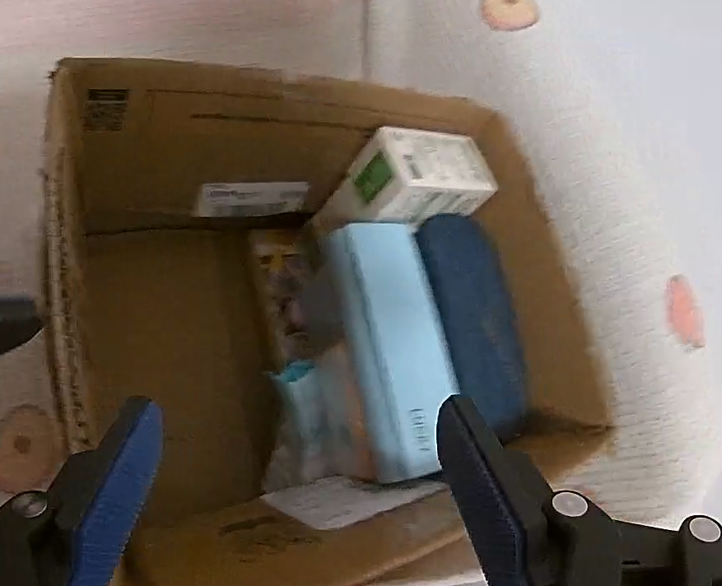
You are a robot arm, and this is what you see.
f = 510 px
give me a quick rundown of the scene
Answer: An open cardboard box sits on a pale fabric with pinkish printed shapes, and two gripper fingers reach in from the bottom of the view. Most of the contents are bunched on the right side: a light blue carton, a dark blue case, a white box with a green patch and some crumpled plastic packaging. The left side of the box floor is mostly empty.
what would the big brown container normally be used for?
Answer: Shipping or storing things
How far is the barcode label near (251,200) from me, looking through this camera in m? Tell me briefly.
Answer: Roughly 0.35 m from the viewpoint.
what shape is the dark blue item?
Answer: Elongated with rounded ends
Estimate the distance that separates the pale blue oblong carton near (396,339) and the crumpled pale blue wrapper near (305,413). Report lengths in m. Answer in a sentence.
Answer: They're about 0.09 m apart.
